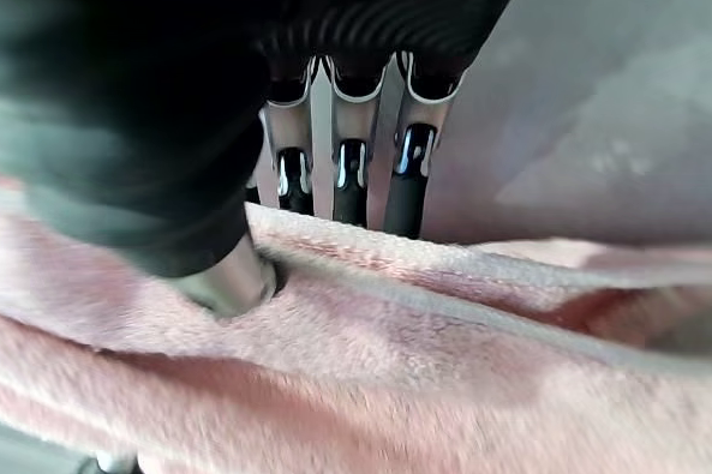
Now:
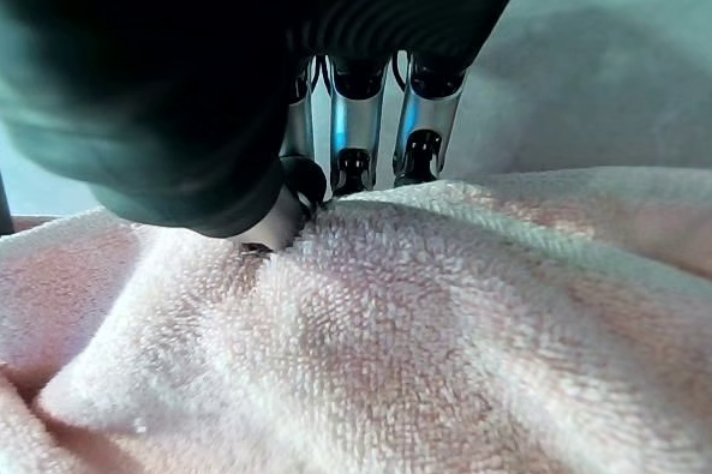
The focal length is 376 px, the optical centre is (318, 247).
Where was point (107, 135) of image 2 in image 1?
on the gripper
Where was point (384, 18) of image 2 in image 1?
on the gripper
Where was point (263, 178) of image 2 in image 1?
on the gripper
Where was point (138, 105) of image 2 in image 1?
on the gripper
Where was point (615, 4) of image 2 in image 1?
out of view
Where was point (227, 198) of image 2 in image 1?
on the gripper
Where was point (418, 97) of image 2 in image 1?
on the gripper
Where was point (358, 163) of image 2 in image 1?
moved
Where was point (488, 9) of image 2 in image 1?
on the gripper
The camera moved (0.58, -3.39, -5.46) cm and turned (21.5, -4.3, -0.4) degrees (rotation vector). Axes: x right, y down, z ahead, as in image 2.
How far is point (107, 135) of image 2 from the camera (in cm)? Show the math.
In image 1: it moves with the camera, so can't triangulate
Depth by eye ≈ 5.4 cm
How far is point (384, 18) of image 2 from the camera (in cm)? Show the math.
In image 1: it moves with the camera, so can't triangulate
Depth by eye ≈ 7.0 cm
